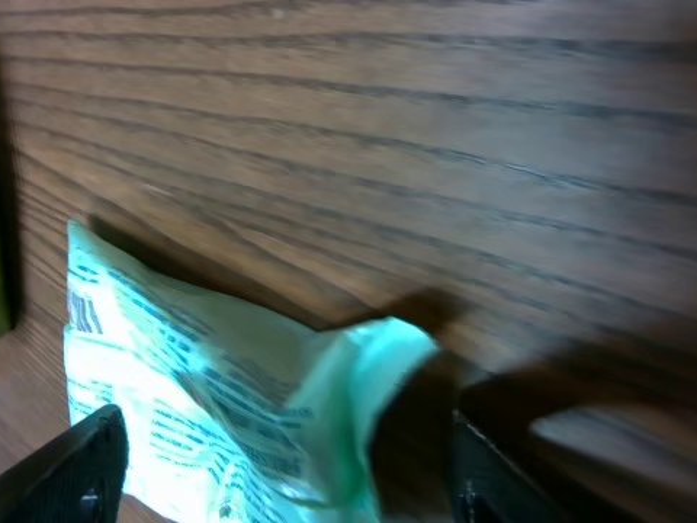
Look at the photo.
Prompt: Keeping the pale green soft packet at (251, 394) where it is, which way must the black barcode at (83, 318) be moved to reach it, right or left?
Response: right

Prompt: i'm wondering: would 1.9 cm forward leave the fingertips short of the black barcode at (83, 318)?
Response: Yes.

